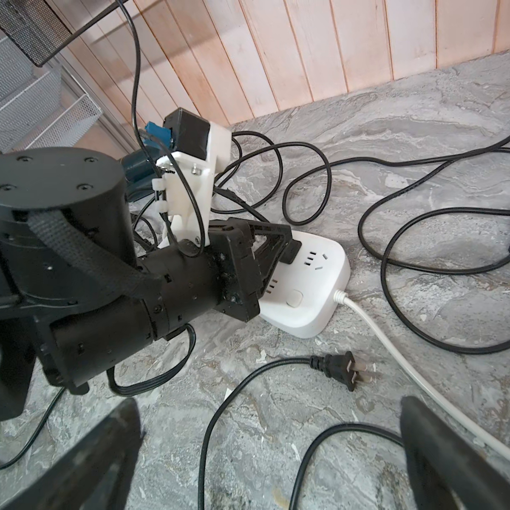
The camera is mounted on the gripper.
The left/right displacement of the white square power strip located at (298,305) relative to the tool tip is 0.023 meters to the right.
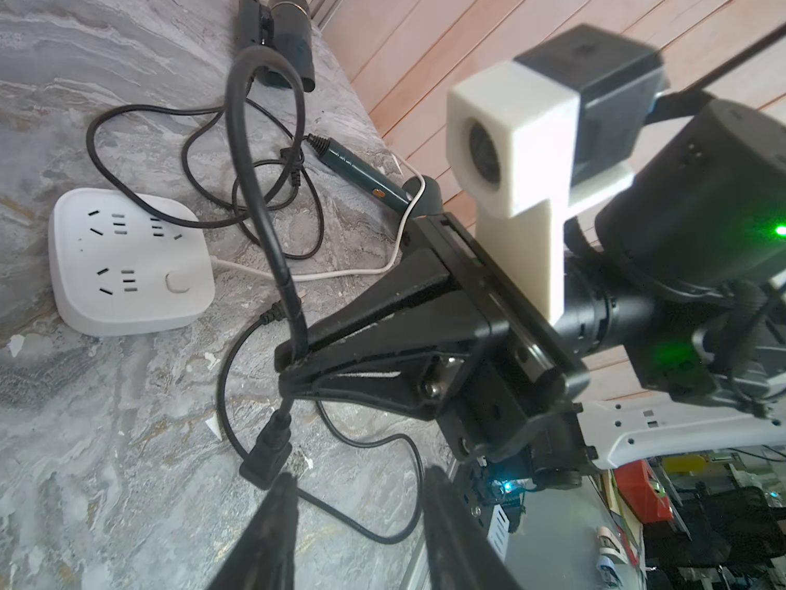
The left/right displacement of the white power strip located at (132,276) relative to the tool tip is 0.156 meters to the left.
